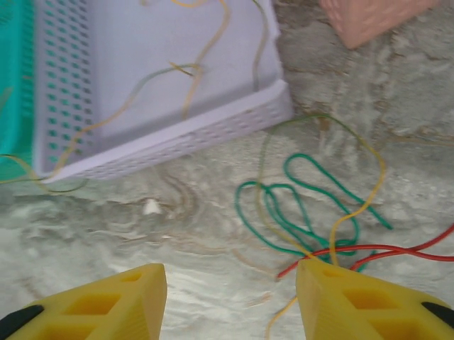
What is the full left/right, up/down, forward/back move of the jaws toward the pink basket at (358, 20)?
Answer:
right by 9.9 cm; up by 8.6 cm; forward by 16.9 cm
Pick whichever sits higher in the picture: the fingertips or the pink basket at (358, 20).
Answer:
the pink basket at (358, 20)
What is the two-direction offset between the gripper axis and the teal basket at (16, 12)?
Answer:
left by 22.3 cm; up by 9.9 cm
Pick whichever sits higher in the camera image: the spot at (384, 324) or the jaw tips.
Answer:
the jaw tips
